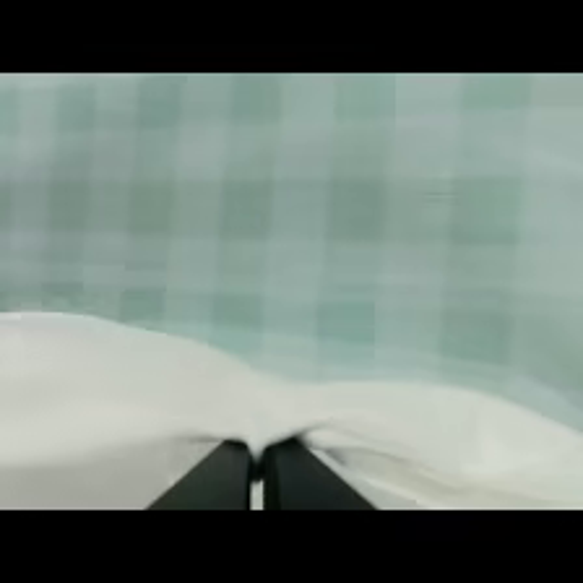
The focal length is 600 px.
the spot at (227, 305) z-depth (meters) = 0.42
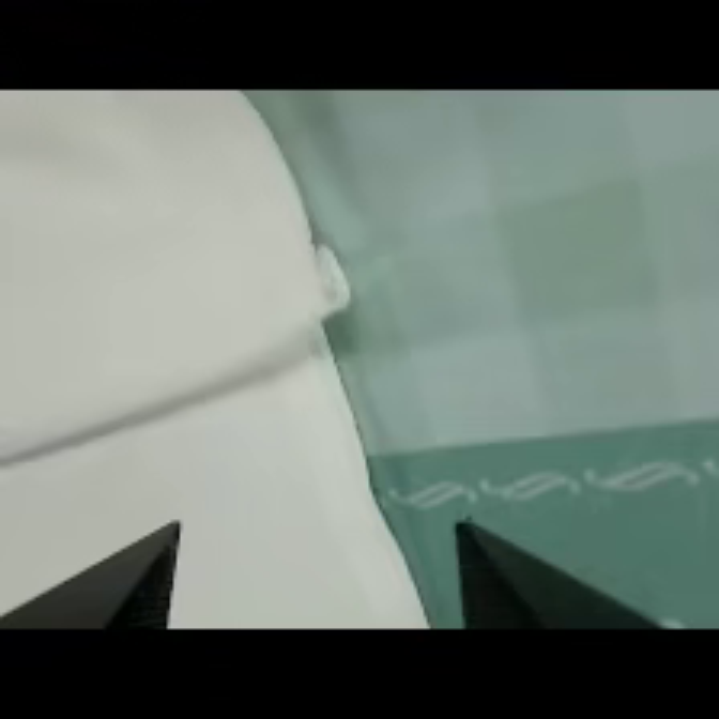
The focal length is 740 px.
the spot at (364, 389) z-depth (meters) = 0.28
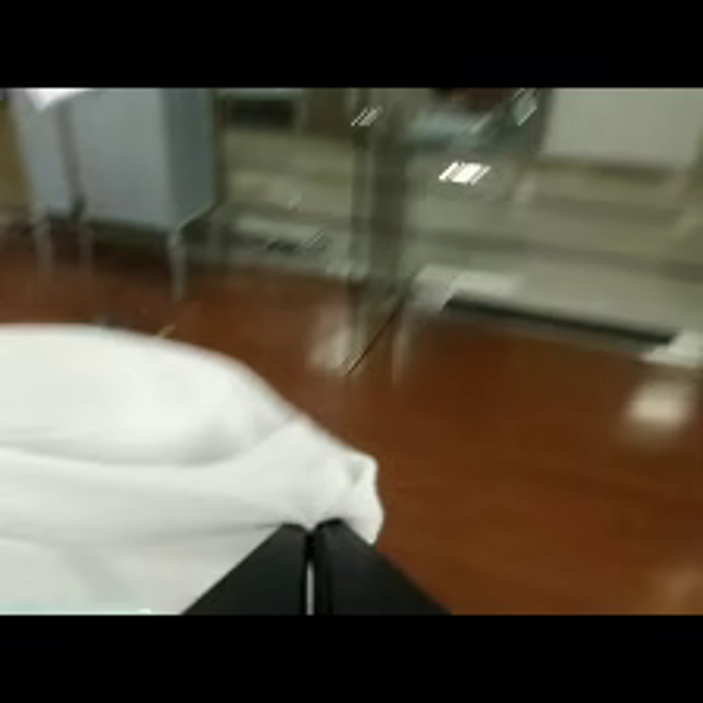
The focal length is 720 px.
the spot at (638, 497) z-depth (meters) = 1.76
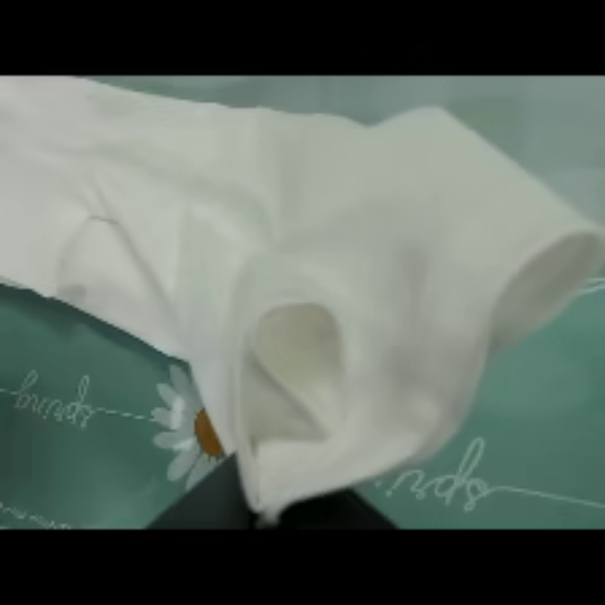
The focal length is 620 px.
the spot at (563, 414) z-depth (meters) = 0.33
